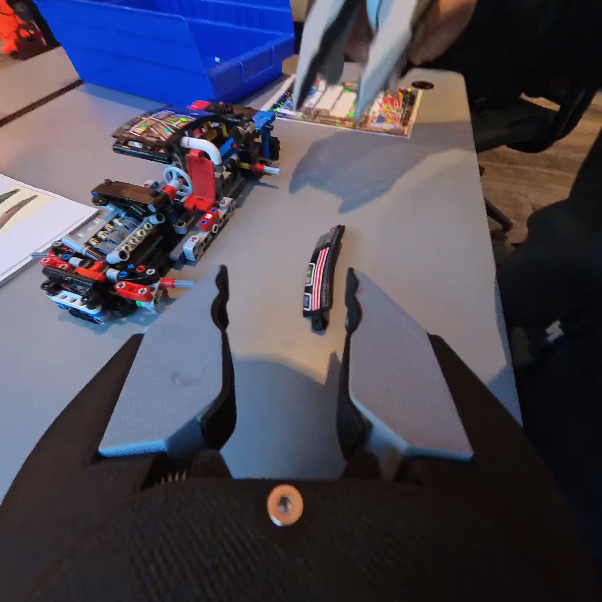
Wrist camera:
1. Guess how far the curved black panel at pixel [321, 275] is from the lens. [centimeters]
Approx. 21.5 centimetres
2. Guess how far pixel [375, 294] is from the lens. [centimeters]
Approx. 11.1 centimetres
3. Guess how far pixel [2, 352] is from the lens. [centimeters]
Approx. 18.5 centimetres
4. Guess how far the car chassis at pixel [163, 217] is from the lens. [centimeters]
Approx. 21.2 centimetres
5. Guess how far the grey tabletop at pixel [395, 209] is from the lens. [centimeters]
Approx. 28.3 centimetres
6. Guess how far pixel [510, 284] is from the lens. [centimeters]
Approx. 22.3 centimetres
